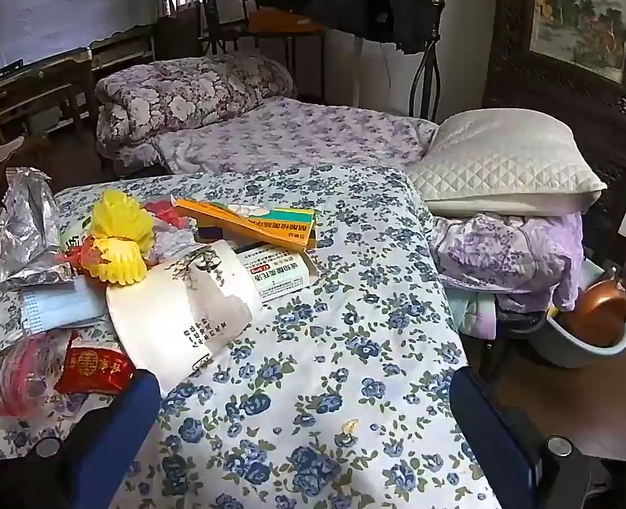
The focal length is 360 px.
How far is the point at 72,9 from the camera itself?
79.29 inches

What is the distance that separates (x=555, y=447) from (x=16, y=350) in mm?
269

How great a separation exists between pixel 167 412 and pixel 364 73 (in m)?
1.620

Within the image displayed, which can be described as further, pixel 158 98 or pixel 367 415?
pixel 158 98

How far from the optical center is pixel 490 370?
57.4cm

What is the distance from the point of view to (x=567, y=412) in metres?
0.647

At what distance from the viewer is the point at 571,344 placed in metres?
0.650

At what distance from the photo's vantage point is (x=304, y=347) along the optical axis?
0.741 ft

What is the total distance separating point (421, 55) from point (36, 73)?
72.99 inches

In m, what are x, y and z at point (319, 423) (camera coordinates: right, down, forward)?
(0.004, 0.093, 0.182)

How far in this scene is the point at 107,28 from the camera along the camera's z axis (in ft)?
7.748

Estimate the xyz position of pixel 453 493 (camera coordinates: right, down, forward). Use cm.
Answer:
(7.4, 12.2, 14.4)

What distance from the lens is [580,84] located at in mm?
789

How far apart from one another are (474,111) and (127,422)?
1.099 metres

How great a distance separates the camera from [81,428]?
66 mm

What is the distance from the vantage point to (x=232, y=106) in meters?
1.350

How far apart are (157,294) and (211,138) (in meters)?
1.008

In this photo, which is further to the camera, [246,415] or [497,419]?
[246,415]

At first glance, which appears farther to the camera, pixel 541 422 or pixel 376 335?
pixel 541 422

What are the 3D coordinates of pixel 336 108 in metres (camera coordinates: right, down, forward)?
(0.092, -0.569, 1.316)

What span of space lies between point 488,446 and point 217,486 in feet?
0.456

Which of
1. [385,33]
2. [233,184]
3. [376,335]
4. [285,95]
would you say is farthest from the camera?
[285,95]

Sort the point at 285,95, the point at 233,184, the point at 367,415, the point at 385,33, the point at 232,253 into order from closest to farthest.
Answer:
the point at 367,415 → the point at 232,253 → the point at 233,184 → the point at 385,33 → the point at 285,95
